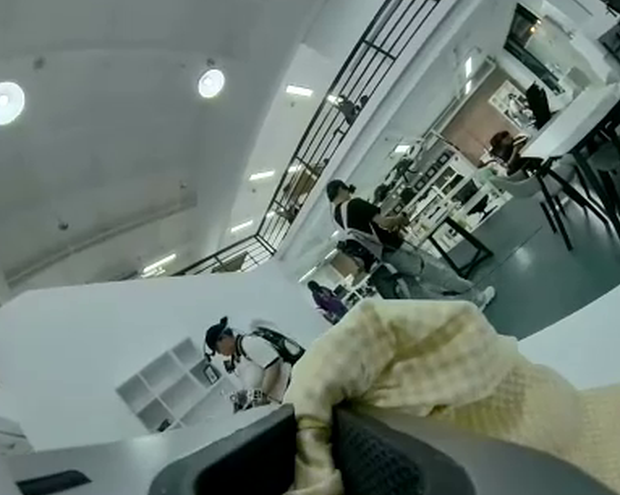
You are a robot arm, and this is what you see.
I'd like the distance from the camera to the spot at pixel (290, 146).
8.46 m
When you look at this picture and think about how far things are from the camera, which would you say is nearer, the spot at pixel (335, 194) or the spot at pixel (473, 262)?
The spot at pixel (335, 194)
Which one is more distant from the lens: the spot at pixel (347, 212) or the spot at pixel (143, 245)?
The spot at pixel (143, 245)
Any idea how far the spot at pixel (175, 83) is from the spot at pixel (347, 212)?
5.08 m
Compared with the spot at pixel (175, 83), is the spot at pixel (491, 308) farther from the camera?
No
Please compute the straight-line distance between the spot at pixel (143, 245) and the spot at pixel (290, 146).
5.83 m
